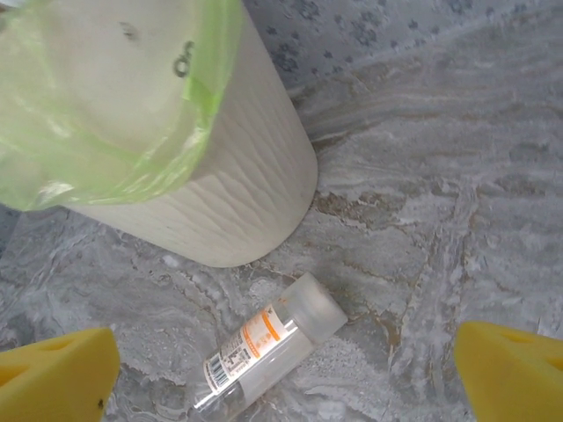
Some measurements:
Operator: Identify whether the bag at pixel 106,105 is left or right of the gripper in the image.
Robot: Left.
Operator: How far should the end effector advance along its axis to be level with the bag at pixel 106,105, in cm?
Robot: Roughly 11.9 cm.
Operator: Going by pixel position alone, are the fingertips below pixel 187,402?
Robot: No.
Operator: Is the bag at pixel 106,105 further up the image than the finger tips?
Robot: Yes.
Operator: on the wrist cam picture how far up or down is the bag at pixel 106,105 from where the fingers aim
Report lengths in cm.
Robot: 4.5 cm up.
